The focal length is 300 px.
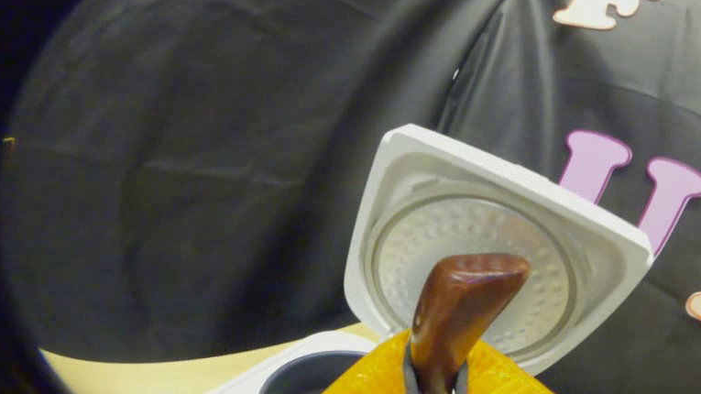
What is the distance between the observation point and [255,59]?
1.836 feet

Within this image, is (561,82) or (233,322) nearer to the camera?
(561,82)

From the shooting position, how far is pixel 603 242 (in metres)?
0.14

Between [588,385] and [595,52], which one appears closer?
[588,385]

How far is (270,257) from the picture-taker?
74.4cm

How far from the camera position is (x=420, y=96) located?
71.8cm

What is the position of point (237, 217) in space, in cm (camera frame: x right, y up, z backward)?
(-27.4, -5.1, -67.0)

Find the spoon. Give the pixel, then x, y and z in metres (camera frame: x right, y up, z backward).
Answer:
(454,312), at (0.030, -0.041, -0.079)

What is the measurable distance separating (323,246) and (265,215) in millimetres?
184

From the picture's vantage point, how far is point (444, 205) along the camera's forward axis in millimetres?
202

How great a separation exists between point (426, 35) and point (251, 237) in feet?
2.47

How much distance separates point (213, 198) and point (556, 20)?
92.4 centimetres

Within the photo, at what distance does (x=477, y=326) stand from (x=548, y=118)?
1.832 feet

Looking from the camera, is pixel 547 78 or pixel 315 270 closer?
pixel 547 78

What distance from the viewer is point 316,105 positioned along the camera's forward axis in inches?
25.98

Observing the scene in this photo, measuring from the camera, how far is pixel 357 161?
0.74 meters

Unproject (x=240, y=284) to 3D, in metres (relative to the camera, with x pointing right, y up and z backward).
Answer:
(-0.308, -0.250, -0.720)

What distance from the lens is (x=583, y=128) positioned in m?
0.40
